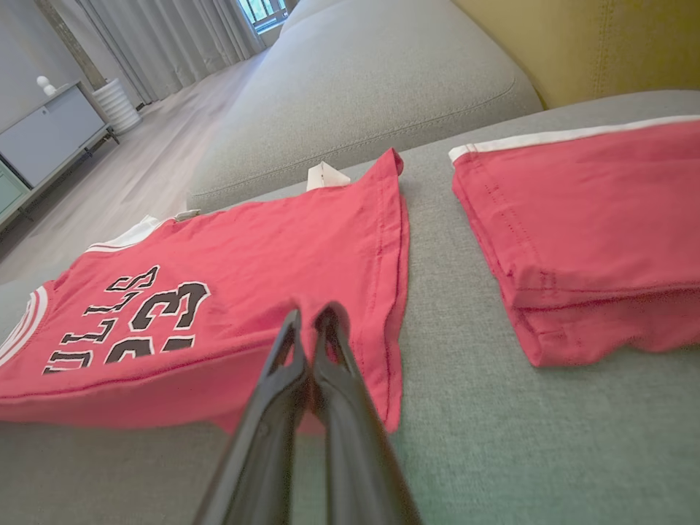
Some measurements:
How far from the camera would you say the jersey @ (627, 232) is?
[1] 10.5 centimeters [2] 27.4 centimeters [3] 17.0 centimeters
[3]

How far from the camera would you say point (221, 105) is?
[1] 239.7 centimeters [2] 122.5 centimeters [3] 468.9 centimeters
[1]

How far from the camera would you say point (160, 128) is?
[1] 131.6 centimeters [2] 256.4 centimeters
[2]

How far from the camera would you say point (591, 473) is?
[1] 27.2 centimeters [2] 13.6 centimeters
[2]

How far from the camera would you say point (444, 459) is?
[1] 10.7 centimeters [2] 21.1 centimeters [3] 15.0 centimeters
[3]

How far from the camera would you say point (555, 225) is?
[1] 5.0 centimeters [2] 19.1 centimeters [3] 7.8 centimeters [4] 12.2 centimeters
[2]

